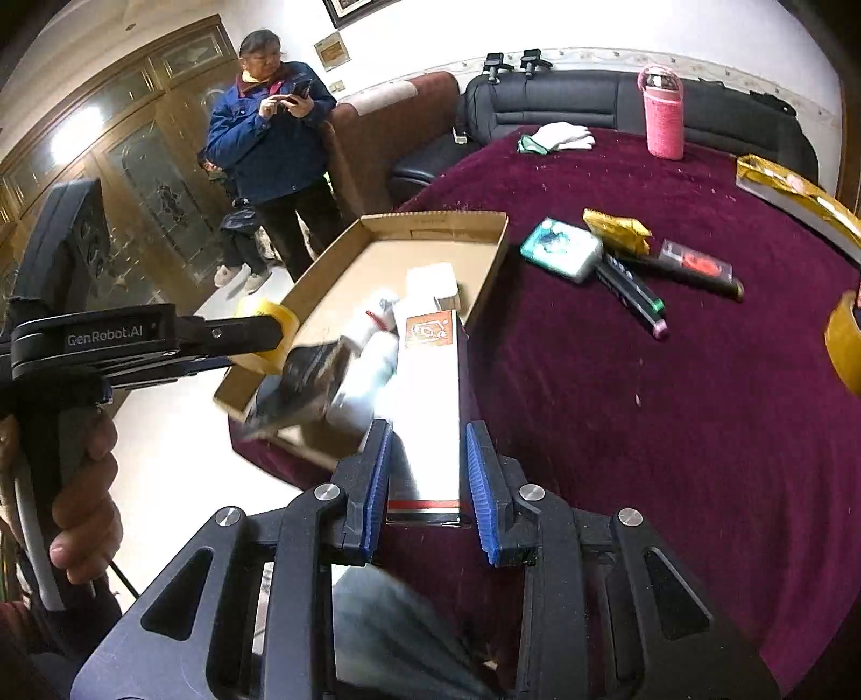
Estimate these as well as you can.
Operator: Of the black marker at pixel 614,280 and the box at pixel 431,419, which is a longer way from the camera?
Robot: the black marker
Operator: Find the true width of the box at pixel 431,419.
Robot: 0.028 metres
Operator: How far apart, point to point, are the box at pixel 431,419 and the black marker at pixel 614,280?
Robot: 0.241 metres
